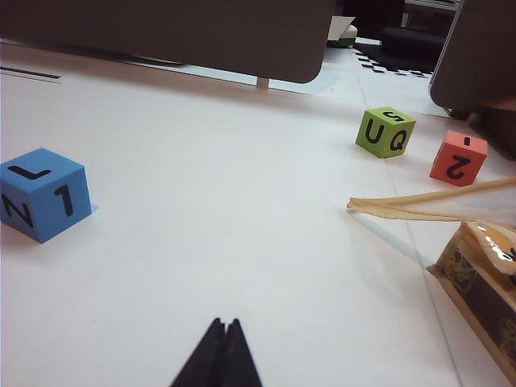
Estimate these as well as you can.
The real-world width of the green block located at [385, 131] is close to seven centimetres.
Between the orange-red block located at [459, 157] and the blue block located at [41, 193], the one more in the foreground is the blue block.
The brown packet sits twenty-seven centimetres from the camera.
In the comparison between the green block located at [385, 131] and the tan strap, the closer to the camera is the tan strap.
